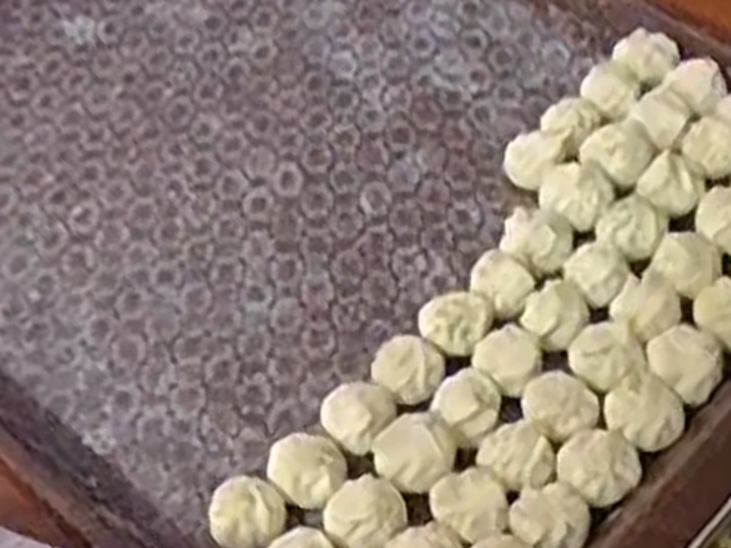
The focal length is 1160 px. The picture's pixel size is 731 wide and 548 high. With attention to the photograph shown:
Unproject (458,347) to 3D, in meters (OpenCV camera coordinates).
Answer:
(0.031, 0.024, 0.379)

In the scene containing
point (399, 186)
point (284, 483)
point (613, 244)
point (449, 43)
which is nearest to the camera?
point (284, 483)

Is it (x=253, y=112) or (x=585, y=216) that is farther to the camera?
(x=253, y=112)

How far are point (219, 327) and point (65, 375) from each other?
0.05 meters

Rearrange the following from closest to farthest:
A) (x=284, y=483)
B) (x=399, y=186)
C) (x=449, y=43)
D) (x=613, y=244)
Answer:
(x=284, y=483) → (x=613, y=244) → (x=399, y=186) → (x=449, y=43)

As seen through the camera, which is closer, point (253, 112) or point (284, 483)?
point (284, 483)

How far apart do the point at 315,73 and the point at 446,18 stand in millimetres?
62

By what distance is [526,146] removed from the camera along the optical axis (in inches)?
17.18

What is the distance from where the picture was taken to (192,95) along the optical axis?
0.47m

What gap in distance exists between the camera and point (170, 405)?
15.33 inches

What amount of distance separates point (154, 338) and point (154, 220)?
0.05 m

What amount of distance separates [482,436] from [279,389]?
7.4 cm

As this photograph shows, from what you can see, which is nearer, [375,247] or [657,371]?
[657,371]

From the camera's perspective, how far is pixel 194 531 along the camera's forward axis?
35.4 centimetres

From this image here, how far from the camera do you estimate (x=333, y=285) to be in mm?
412

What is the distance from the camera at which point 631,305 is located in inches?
15.15

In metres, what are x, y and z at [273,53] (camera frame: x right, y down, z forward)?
(-0.037, -0.091, 0.489)

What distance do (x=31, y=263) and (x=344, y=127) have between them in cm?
12.9

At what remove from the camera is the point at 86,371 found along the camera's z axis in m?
0.40

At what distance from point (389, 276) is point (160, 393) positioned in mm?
90

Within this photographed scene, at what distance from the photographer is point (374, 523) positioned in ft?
1.12

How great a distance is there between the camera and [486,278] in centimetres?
39.6

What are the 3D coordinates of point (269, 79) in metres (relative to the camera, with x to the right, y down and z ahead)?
(-0.038, -0.078, 0.478)
